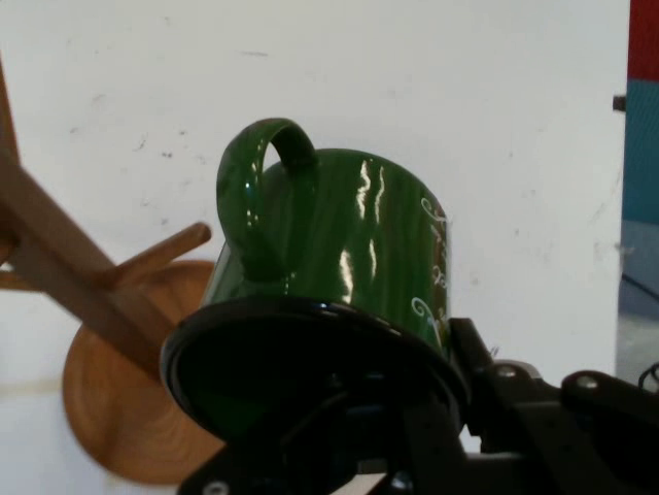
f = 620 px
Tell me how far into the scene the point at <458, 74> sits, measured from the camera. Tell me briefly. -> The depth of the point at <458, 74> is 50.2 cm.
Give me the depth of the point at <77, 277>. Answer in a sentence. -> The point at <77, 277> lies at roughly 25.7 cm from the camera.
Check which of the point at <363, 186> and the point at <223, 34> is farther from the camera. Answer in a sentence. -> Of the point at <363, 186> and the point at <223, 34>, the camera is farther from the point at <223, 34>.
